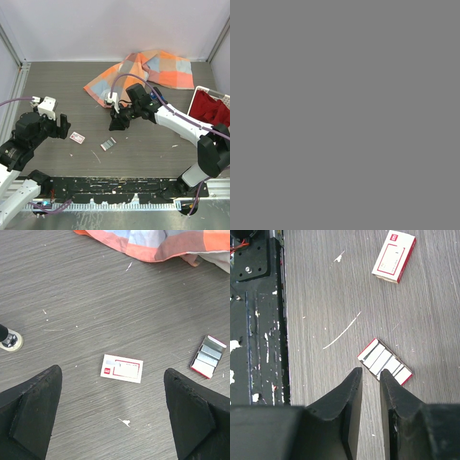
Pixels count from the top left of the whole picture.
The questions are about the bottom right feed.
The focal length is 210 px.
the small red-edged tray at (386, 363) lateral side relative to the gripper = right
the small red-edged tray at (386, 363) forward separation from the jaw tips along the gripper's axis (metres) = 0.082
